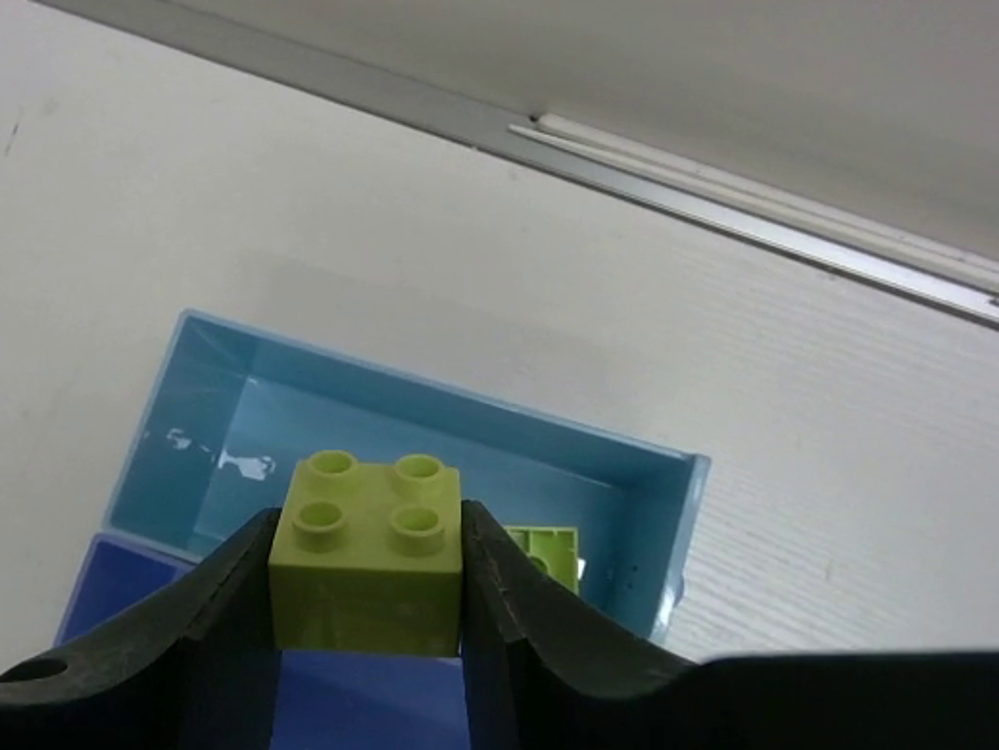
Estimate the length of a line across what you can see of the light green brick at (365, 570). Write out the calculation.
Physical size ≈ 3.4 cm
Opposite edges: (363, 651), (368, 464)
Size in pixels = √((368 − 363)² + (651 − 464)²) = 187 px
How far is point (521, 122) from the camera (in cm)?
33.8
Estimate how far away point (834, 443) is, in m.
0.283
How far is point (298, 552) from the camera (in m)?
0.124
